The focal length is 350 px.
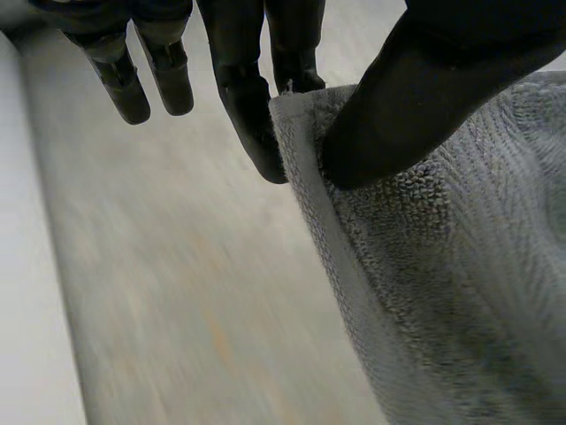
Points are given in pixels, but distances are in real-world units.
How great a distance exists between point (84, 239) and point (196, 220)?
0.765 ft

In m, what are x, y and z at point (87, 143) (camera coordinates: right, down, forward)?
(-0.471, -0.172, 0.829)

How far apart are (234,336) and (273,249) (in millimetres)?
159

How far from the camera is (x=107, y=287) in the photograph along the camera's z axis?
627 millimetres

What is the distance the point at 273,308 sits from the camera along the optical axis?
562mm

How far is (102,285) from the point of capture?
2.068ft

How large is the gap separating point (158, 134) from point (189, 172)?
6.04 inches

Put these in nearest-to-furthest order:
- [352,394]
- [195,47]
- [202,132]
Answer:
1. [352,394]
2. [202,132]
3. [195,47]

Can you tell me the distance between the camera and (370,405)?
47.5cm

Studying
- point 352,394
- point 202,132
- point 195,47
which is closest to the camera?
point 352,394

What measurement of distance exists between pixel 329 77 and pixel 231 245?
1.518ft

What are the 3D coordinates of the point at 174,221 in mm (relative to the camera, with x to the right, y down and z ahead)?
(-213, 12, 677)

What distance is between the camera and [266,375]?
513 mm

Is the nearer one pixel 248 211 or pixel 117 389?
pixel 117 389

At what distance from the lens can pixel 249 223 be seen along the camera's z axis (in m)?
0.651

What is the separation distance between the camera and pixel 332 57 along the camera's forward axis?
0.827 metres

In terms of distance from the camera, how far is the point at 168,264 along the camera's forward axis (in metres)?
0.632

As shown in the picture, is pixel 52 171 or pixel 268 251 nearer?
pixel 268 251

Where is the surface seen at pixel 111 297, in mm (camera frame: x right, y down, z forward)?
(-306, 147, 614)

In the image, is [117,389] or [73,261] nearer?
[117,389]

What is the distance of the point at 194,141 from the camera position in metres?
0.779

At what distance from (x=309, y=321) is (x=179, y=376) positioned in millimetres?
218

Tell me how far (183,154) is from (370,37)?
0.529 m
